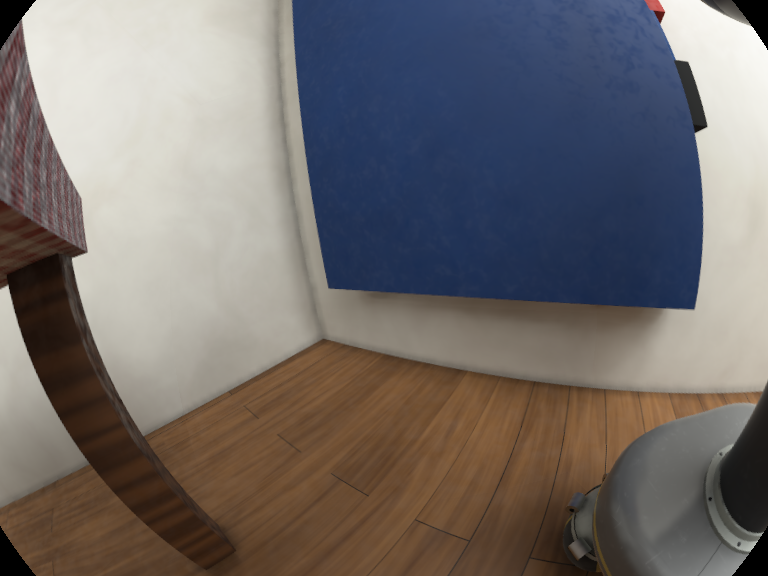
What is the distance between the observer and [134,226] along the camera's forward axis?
0.676 meters

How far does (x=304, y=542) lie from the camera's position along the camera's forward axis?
0.384 m

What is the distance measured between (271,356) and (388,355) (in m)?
0.558

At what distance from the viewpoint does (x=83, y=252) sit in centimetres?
24.5

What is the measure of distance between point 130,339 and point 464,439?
1169mm

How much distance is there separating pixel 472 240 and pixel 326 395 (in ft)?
2.421

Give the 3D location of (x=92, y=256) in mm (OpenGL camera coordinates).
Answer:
(-1009, 109, -547)

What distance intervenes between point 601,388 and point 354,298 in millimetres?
1054

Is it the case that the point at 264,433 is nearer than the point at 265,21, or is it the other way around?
the point at 264,433

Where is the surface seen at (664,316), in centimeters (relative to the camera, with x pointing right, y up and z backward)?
(81.1, -8.2, -48.4)

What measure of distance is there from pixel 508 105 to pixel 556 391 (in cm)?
84.7

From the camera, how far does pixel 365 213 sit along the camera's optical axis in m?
0.840

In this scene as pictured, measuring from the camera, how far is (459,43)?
48.5cm

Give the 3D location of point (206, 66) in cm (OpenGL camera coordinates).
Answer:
(-80.6, 100.6, -75.3)

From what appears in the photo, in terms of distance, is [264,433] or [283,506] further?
[264,433]

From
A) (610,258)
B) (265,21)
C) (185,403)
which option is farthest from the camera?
(265,21)

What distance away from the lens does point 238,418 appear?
2.715 ft

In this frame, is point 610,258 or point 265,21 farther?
point 265,21

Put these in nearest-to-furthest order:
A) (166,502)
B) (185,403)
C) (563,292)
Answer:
(166,502)
(563,292)
(185,403)

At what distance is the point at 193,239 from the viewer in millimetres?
880

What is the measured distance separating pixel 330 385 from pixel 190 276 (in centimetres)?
70.7

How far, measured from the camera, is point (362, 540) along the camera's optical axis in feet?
1.286

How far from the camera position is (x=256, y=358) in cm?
113.1
